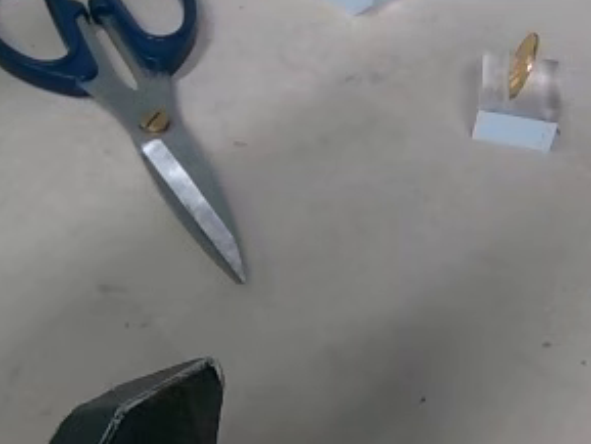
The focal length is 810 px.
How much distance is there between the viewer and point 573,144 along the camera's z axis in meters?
0.276

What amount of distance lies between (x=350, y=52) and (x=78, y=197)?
112mm

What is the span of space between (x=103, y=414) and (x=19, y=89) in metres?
0.217

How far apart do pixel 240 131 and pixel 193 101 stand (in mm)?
20

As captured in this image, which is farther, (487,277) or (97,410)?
(487,277)

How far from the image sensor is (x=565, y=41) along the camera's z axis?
0.318 meters

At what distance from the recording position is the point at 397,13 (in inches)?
12.52

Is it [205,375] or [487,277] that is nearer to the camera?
[205,375]

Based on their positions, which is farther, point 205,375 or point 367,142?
point 367,142

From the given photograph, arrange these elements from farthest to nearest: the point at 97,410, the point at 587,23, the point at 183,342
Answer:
1. the point at 587,23
2. the point at 183,342
3. the point at 97,410

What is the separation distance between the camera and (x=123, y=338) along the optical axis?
21.2cm

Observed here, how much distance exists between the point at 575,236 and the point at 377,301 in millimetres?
71

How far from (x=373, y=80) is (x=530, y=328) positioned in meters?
0.111

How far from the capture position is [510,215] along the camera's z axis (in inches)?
9.85

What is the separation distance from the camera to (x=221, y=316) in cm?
21.8

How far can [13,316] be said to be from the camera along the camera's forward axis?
0.215 metres

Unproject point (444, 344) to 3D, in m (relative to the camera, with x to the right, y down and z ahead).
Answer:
(0.041, 0.033, 0.215)

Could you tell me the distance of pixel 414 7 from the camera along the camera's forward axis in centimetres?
32.1

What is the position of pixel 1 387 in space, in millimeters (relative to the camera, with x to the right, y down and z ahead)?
(-70, 40, 201)

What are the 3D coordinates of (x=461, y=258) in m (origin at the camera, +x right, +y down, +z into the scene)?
(0.049, 0.011, 0.237)

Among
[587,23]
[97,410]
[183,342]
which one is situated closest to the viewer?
[97,410]

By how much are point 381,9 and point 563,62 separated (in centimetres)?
7.3

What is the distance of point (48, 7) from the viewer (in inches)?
11.86
